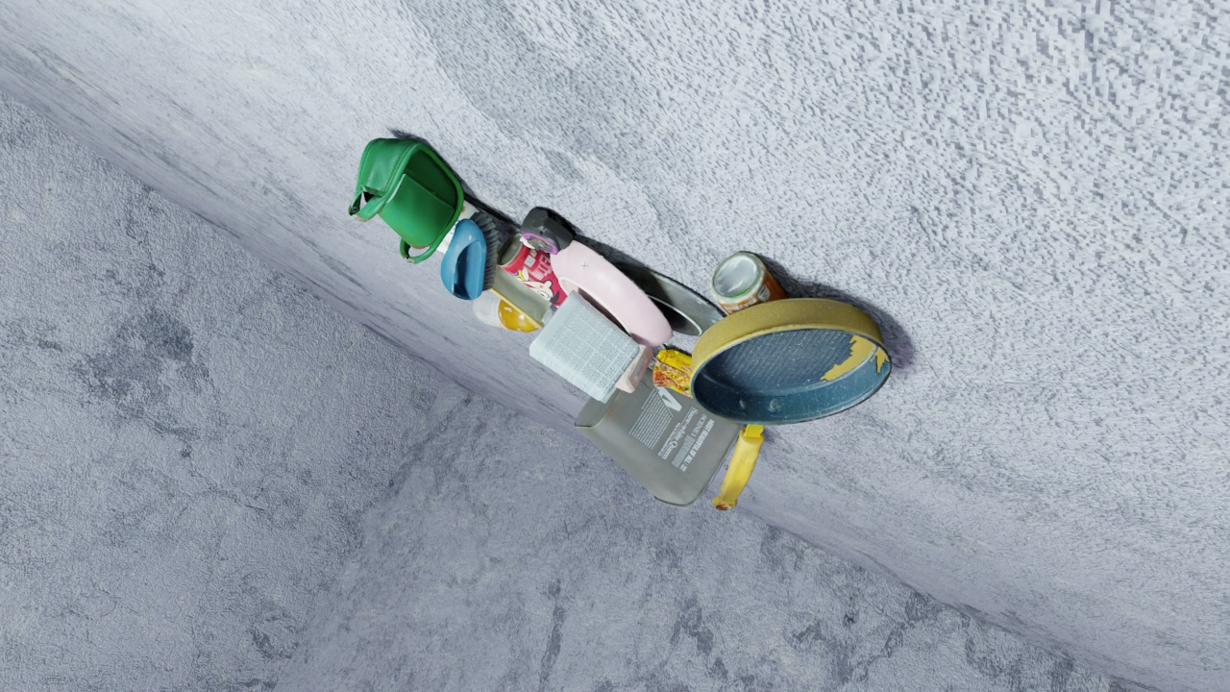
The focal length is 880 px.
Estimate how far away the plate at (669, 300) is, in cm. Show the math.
Opposite edges: (615, 262), (713, 324)
True size ≈ 14.6 cm
Size in pixels = √((713 − 615)² + (324 − 262)²) = 116 px
Distance = focal length × true size / size in pixels = 880 × 14.6 / 116 = 110.8 cm
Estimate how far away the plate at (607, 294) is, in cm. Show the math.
Opposite edges: (551, 254), (672, 336)
True size ≈ 18.4 cm
Size in pixels = √((672 − 551)² + (336 − 254)²) = 146 px
Distance = focal length × true size / size in pixels = 880 × 18.4 / 146 = 110.9 cm
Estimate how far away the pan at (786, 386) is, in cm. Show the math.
Opposite edges: (715, 500), (891, 360)
True size ≈ 24.0 cm
Size in pixels = √((891 − 715)² + (500 − 360)²) = 225 px
Distance = focal length × true size / size in pixels = 880 × 24.0 / 225 = 93.9 cm
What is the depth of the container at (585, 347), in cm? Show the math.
Opposite edges: (548, 320), (623, 374)
True size ≈ 11.4 cm
Size in pixels = √((623 − 548)² + (374 − 320)²) = 92 px
Distance = focal length × true size / size in pixels = 880 × 11.4 / 92 = 109.0 cm
